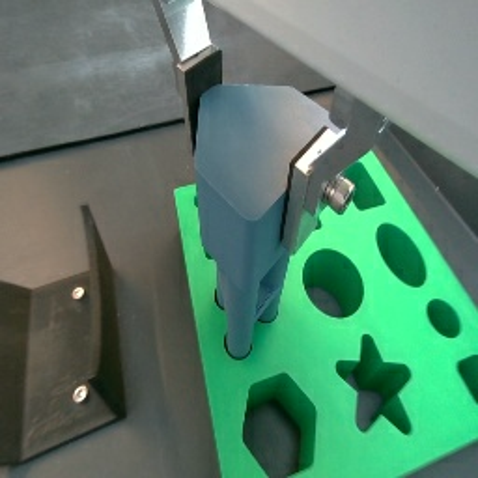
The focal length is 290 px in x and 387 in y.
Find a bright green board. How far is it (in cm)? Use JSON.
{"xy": [413, 351], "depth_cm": 22.4}
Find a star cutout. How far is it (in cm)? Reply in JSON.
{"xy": [378, 381], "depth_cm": 24.1}
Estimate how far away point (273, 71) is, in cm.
45.6
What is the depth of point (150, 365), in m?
0.263
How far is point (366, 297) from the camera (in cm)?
24.5
